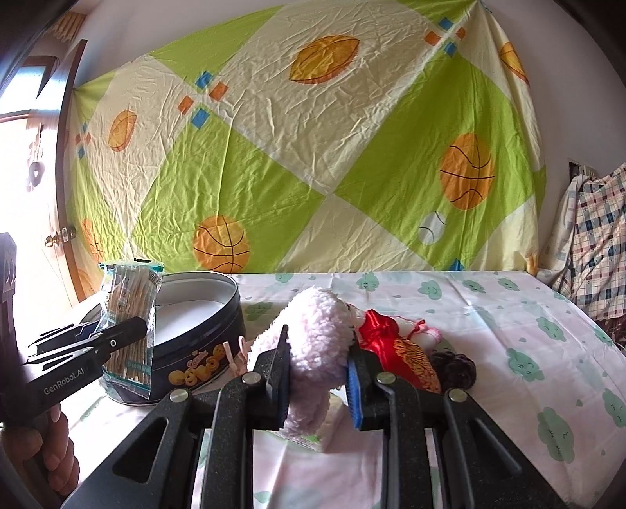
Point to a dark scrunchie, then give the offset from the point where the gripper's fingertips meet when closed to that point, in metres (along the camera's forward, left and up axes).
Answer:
(456, 368), offset (0.049, -0.127, -0.054)

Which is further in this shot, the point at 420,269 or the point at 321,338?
the point at 420,269

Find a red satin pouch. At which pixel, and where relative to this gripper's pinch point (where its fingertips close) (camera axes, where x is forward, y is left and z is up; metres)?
(391,349), offset (0.039, -0.056, -0.023)

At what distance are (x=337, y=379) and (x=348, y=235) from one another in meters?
0.420

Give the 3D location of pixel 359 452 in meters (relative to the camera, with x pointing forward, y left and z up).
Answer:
(0.145, -0.034, -0.142)

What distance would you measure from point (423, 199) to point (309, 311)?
0.425 metres

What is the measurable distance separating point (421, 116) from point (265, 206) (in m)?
0.367

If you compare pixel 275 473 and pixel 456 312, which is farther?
pixel 456 312

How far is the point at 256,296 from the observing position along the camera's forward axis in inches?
17.38

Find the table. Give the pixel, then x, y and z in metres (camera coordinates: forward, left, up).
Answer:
(489,313), at (0.297, -0.269, -0.068)

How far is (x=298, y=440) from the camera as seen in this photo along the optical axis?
0.503 ft

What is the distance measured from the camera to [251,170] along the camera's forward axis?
437 mm

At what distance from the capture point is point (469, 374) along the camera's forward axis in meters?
0.175

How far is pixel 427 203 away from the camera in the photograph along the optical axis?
436mm

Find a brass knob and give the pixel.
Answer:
(50, 240)

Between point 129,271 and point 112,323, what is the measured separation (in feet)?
0.164

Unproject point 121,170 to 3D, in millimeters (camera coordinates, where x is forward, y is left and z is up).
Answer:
(462, 540, 275)

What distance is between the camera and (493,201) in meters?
0.397

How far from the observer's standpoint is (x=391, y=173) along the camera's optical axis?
16.86 inches

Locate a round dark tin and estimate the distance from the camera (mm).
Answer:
[207,349], 228 mm

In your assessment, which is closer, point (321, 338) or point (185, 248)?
point (321, 338)

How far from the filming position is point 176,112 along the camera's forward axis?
15.74 inches
